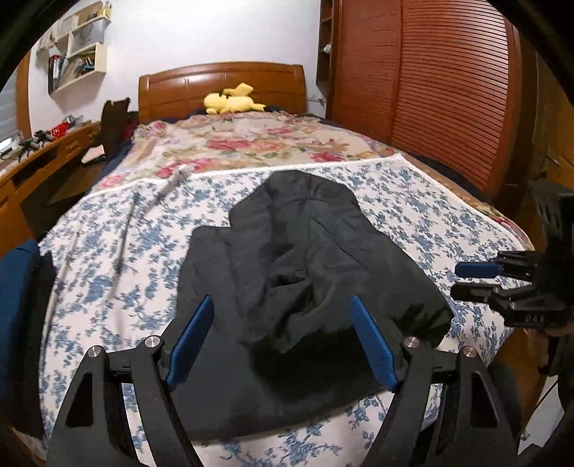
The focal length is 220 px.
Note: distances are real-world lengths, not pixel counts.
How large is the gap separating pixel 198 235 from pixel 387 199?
18.11 inches

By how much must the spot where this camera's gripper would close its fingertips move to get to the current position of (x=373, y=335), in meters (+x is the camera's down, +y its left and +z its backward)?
(0.003, -0.037, 0.053)

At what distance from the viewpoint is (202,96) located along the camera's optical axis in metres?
1.33

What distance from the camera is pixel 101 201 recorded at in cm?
48.0

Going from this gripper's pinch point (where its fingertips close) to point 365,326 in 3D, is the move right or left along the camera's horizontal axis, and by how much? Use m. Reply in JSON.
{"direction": "right", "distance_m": 0.037}

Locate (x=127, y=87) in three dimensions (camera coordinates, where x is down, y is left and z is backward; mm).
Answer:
(-1219, 1217, -1091)

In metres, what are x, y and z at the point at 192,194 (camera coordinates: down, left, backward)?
(-0.116, 0.220, -0.506)

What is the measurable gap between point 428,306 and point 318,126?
1.26 meters

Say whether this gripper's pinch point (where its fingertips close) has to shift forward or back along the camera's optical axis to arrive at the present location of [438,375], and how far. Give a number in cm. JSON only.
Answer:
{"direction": "back", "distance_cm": 7.7}

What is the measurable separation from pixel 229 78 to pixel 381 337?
1.86m

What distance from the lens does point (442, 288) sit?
0.932 feet

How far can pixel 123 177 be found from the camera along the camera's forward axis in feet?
2.09

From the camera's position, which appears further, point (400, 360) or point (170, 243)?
point (170, 243)

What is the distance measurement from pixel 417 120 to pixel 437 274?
891 millimetres

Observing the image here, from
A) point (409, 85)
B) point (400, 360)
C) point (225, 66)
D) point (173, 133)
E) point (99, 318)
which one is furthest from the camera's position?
point (225, 66)

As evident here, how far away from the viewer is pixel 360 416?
153 mm

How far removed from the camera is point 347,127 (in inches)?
53.11

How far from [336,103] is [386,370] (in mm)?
1749

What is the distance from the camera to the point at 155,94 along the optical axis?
1194 millimetres

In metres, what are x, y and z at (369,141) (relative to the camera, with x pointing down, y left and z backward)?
(-0.435, -0.386, -0.838)

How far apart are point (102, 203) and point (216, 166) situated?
1.249ft

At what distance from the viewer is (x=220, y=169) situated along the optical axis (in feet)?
2.08

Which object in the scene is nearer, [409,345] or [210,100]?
[409,345]

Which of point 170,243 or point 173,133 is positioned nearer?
point 170,243

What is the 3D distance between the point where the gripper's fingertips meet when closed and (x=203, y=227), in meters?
0.28

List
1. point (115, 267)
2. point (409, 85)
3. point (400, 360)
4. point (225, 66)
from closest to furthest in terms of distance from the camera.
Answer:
1. point (400, 360)
2. point (115, 267)
3. point (409, 85)
4. point (225, 66)

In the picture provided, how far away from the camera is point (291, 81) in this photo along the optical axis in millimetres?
1506
